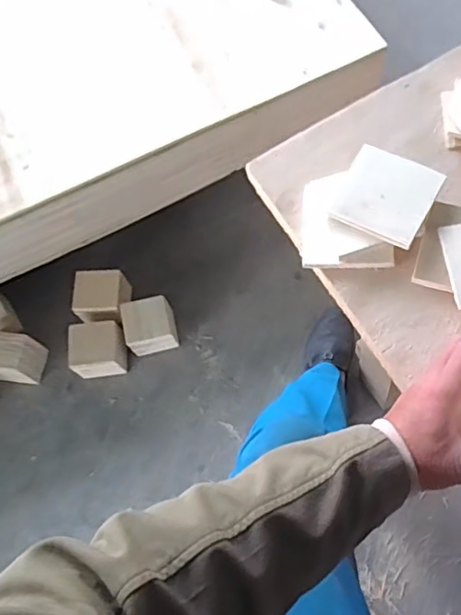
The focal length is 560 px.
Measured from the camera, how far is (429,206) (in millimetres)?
548

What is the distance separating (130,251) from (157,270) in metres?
0.07

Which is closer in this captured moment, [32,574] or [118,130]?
[32,574]

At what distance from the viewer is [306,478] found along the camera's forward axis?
407mm

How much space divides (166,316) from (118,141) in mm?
361

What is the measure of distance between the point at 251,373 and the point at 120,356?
0.909ft

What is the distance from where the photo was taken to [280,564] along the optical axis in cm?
36.5

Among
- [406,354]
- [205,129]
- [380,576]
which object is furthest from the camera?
[205,129]

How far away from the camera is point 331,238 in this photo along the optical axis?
57.1 centimetres

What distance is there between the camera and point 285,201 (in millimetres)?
622

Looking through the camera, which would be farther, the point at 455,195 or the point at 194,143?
the point at 194,143

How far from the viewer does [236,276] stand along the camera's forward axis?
1310 mm

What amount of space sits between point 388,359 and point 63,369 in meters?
0.96

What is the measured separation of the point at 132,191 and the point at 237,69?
338 mm

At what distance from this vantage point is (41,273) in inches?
53.25

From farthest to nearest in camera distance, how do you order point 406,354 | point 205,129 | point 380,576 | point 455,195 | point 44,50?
point 44,50, point 205,129, point 380,576, point 455,195, point 406,354

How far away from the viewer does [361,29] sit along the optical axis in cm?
122.3

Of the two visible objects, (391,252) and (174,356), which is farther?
(174,356)

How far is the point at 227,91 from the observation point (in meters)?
1.26

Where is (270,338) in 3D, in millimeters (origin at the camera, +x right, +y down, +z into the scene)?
(94, 73, 1244)

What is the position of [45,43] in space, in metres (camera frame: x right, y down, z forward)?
(-0.392, -0.576, 1.449)

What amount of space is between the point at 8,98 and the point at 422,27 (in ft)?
3.12

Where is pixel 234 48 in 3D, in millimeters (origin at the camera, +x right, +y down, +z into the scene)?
(24, -540, 1291)
